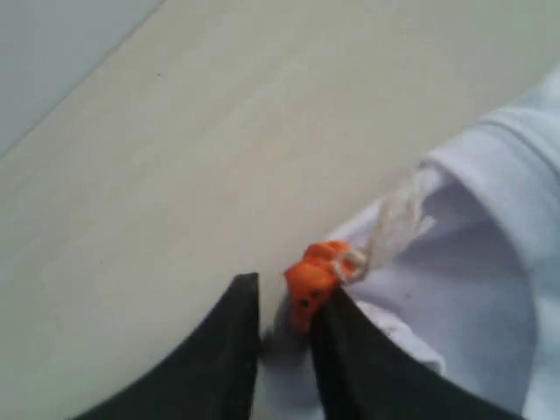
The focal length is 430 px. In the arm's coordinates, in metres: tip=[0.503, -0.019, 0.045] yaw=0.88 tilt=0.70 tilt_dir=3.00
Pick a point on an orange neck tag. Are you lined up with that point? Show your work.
Orange neck tag: at (316, 271)
Spot straight below the gripper: (349, 300)
Error right in the image ≈ 0.014 m, ignoring height (the point only appears left of the landing spot because of the viewpoint)
Error up in the image ≈ 0.008 m
Image right, in the arm's axes = (cos(yaw), sin(yaw)) = (cos(0.88), sin(0.88)) = (0.637, 0.771)
Image up, in the arm's axes = (-sin(yaw), cos(yaw)) = (-0.771, 0.637)
Move = error right × image right + error up × image up = 0.014 × (0.637, 0.771) + 0.008 × (-0.771, 0.637) = (0.003, 0.016) m
Goal = tip + move = (0.503, -0.019) + (0.003, 0.016) = (0.506, -0.003) m
Length of the move = √(0.003² + 0.016²) = 0.016 m
Lined up (within 0.02 m)? 0.016 < 0.02, so yes
